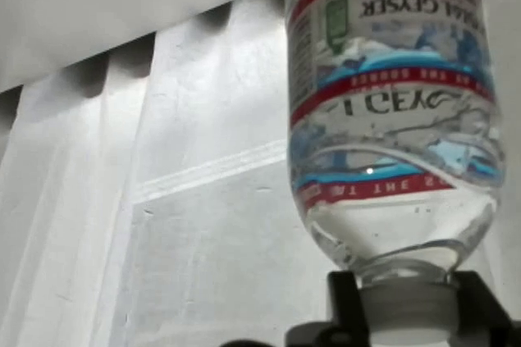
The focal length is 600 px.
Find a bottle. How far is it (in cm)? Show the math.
Position in the image: (396, 153)
Opposite edges: (288, 144), (498, 140)
Size in the image = sqrt((498 - 288)^2 + (144 - 140)^2) = 210 px
Actual size: about 5.7 cm
Distance = focal length * actual size / size in the image = 600 * 5.7 / 210 = 16.3 cm
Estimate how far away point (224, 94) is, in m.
0.483
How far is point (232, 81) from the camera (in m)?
0.489
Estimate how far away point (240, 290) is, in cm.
38.4
